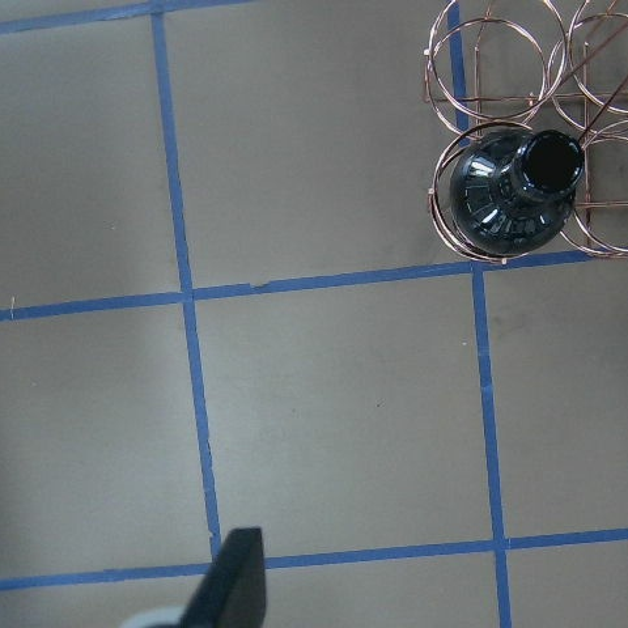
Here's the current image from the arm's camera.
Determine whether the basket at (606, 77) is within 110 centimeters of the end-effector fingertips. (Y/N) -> Y
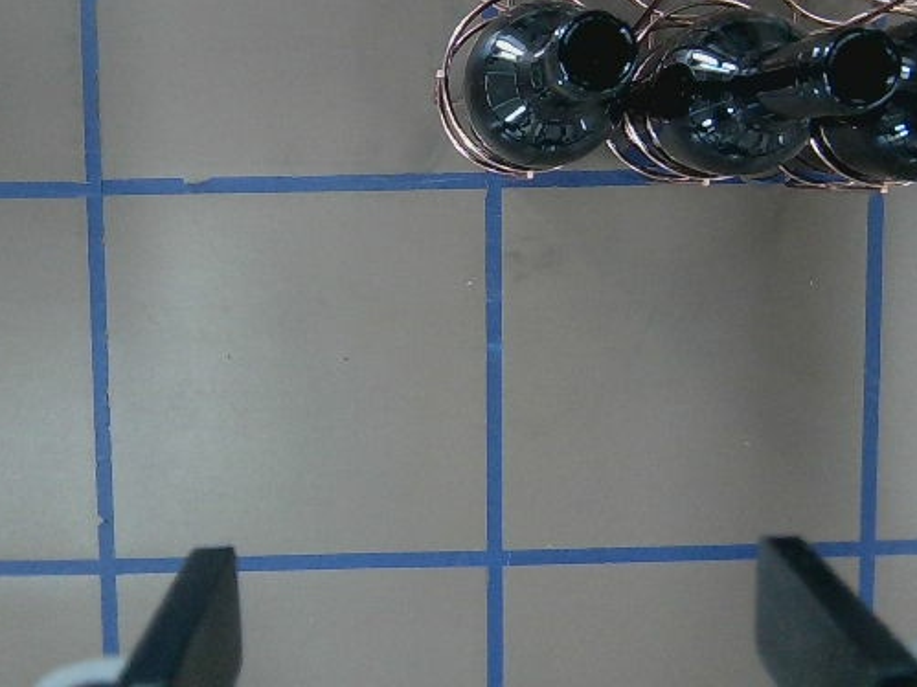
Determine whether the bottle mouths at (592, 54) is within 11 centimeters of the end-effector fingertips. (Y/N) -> N
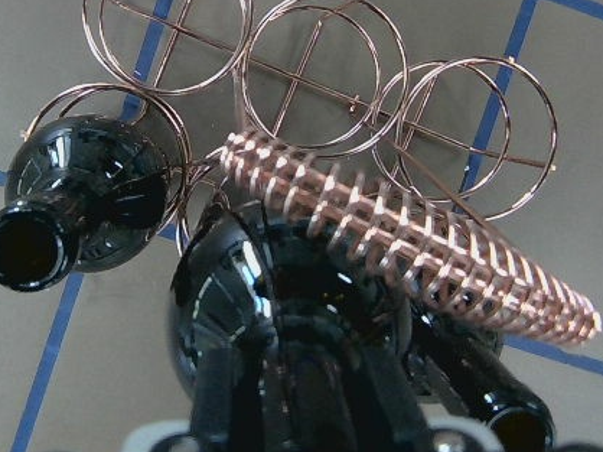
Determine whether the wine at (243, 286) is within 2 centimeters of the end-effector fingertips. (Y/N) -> N
